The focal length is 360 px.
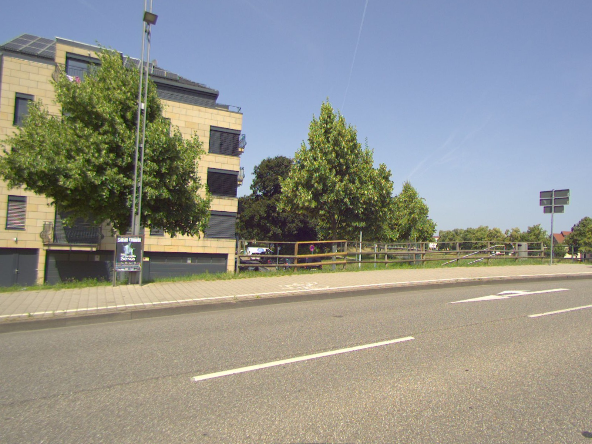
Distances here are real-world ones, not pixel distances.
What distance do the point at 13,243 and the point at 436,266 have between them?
2145 cm

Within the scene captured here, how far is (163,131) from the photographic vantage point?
12252 mm

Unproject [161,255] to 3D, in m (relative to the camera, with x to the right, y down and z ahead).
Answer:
(-8.35, 1.98, 23.14)

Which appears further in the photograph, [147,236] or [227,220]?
[227,220]

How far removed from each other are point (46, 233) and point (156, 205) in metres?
12.2

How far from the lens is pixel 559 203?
17220mm

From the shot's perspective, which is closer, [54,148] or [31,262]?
[54,148]

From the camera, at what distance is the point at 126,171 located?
12.2m

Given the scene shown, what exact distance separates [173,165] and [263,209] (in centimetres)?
3312

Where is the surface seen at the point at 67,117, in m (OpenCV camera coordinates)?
(-6.79, -3.00, 11.30)

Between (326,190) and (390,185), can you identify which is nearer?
(326,190)

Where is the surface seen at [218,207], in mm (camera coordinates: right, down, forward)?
(-5061, -938, 24269)

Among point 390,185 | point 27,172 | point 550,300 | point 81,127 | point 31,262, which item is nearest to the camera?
point 550,300

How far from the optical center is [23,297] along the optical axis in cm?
784

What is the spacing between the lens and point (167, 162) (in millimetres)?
11644

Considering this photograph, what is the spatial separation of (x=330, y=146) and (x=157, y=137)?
659 cm

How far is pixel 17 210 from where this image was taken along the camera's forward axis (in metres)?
20.5

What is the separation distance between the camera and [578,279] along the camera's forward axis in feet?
37.7

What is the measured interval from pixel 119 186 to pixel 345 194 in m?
7.96

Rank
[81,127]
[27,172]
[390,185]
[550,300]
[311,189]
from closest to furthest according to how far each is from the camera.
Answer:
[550,300]
[27,172]
[81,127]
[311,189]
[390,185]

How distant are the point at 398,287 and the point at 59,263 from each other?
64.5ft

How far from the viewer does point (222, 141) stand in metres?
24.6

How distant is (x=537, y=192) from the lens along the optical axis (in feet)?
60.0
